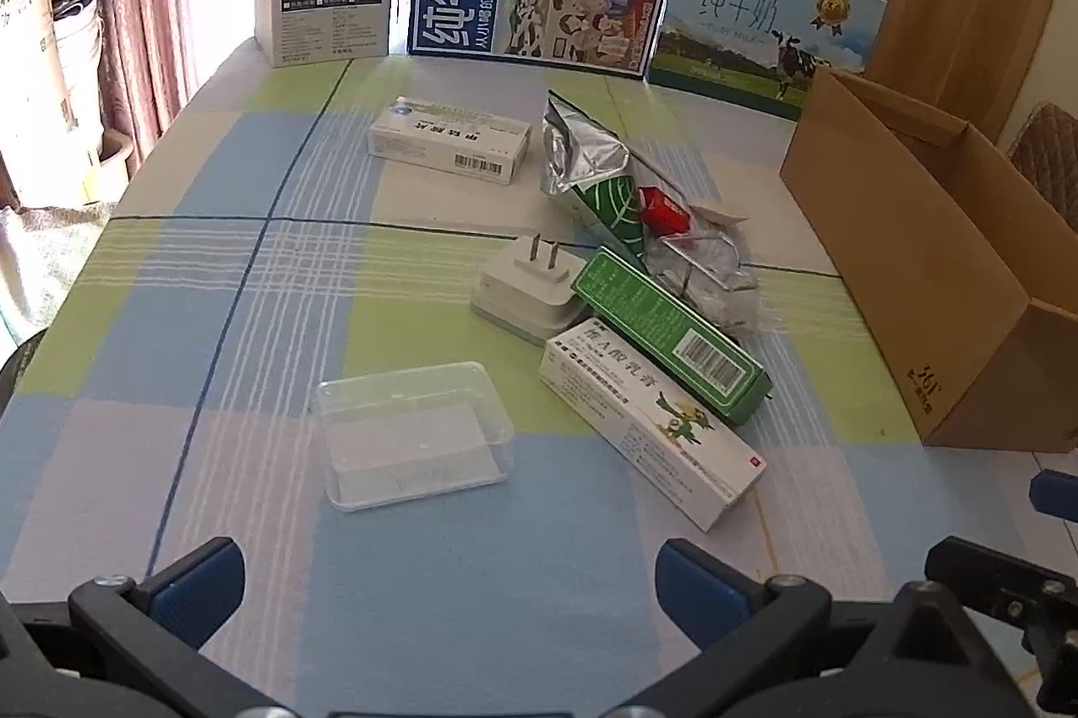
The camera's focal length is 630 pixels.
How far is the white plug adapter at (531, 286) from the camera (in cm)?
36.7
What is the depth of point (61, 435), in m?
0.285
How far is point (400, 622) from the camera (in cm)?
24.4
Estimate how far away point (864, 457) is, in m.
0.322
